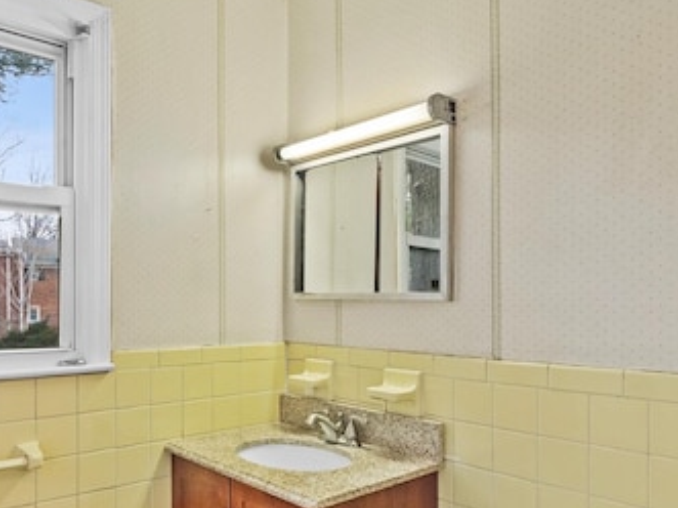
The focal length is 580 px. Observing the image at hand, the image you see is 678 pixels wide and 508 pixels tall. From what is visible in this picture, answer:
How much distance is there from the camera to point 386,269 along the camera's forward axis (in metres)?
1.87

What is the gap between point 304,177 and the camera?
2158 millimetres

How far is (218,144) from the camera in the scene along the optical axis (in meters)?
2.02

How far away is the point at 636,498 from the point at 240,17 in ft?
6.18

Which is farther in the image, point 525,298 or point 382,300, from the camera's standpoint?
point 382,300

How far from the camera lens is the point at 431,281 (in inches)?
69.0

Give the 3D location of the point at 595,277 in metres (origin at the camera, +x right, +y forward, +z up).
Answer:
(0.59, 1.48, -0.07)

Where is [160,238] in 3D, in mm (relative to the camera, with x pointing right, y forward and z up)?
(-579, 1818, 48)

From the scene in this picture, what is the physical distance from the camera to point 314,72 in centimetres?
217

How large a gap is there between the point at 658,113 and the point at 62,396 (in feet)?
5.35

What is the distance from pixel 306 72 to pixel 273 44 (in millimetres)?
171

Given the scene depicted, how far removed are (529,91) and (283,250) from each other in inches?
38.2

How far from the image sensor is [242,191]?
6.82 ft

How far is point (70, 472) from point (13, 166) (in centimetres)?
90

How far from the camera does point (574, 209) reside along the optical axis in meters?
1.52

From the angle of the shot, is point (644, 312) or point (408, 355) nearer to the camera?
point (644, 312)

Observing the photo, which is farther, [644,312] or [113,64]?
[113,64]

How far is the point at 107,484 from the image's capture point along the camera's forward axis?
5.21ft

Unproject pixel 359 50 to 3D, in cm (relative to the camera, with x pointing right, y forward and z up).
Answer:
(5, 203, 66)

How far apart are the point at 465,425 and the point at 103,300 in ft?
3.62

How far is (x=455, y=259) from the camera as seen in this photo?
5.66 ft
